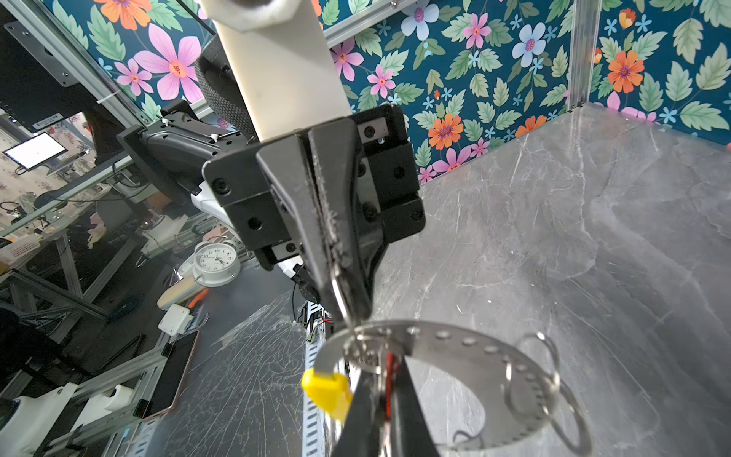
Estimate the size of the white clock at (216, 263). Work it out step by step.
Physical size ≈ 12.0 cm
Edge pixels: (216, 243), (216, 287)
Apparent size = 287 − 243 = 44 px
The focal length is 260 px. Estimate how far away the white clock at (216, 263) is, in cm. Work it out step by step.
Depth = focal length × physical size / apparent size = 260 × 12.0 / 44 = 70.9 cm
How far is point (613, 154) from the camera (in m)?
0.54
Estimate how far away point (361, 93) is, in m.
0.64
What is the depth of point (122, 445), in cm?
51.3
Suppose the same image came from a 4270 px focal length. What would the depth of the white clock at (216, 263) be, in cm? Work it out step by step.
Depth = focal length × physical size / apparent size = 4270 × 12.0 / 44 = 1164.5 cm
